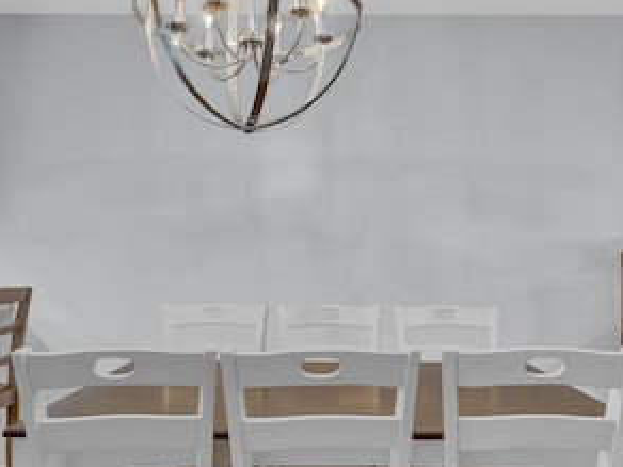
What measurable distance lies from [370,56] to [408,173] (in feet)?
2.17

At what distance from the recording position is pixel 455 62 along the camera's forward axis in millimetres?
4034

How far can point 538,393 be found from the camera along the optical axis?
2.16 metres

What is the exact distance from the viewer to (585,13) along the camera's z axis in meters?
3.99

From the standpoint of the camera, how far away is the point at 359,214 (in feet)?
13.1

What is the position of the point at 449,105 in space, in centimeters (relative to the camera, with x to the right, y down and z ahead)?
(74, -68, 402)

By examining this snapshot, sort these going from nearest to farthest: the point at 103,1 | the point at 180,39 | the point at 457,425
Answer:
1. the point at 457,425
2. the point at 180,39
3. the point at 103,1

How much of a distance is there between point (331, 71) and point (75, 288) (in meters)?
1.79

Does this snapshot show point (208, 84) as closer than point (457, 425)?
No

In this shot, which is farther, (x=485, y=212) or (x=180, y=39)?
(x=485, y=212)

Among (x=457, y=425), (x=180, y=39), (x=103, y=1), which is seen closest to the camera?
(x=457, y=425)

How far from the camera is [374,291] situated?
3.98m

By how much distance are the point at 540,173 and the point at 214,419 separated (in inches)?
109

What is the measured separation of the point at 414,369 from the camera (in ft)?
5.25

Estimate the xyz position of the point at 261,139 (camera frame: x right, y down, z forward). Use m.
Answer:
(-0.27, -0.50, 4.00)

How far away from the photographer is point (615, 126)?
400cm

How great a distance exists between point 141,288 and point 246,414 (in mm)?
2312

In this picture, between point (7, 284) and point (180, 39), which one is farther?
point (7, 284)

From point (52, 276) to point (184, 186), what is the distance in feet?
2.80

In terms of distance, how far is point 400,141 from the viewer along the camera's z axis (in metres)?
4.01

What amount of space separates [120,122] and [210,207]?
2.18 ft

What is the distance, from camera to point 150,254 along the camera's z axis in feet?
13.1

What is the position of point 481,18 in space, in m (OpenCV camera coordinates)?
(0.91, -1.15, 4.03)
